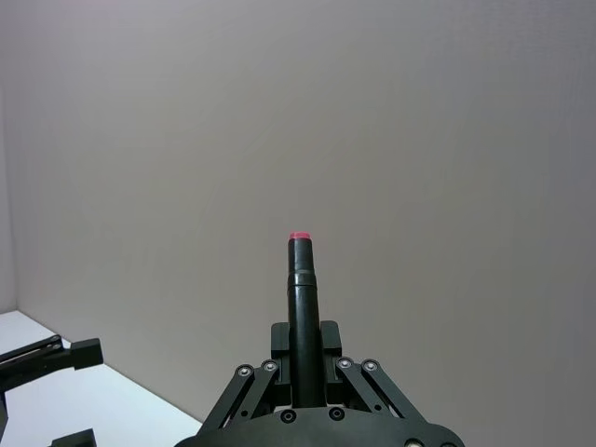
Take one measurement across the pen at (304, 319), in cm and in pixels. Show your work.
True span: about 1.2 cm
Endpoints: (289, 320), (318, 319)
Span in pixels = sqrt((318 - 289)^2 + (320 - 319)^2) = 29 px
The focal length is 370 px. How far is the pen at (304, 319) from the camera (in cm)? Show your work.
Distance = focal length * true span / span in pixels = 370 * 1.2 / 29 = 15.3 cm
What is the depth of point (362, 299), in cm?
31.3
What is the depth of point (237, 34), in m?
0.354
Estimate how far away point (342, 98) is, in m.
0.301
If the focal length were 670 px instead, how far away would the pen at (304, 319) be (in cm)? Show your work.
Distance = focal length * true span / span in pixels = 670 * 1.2 / 29 = 27.7 cm
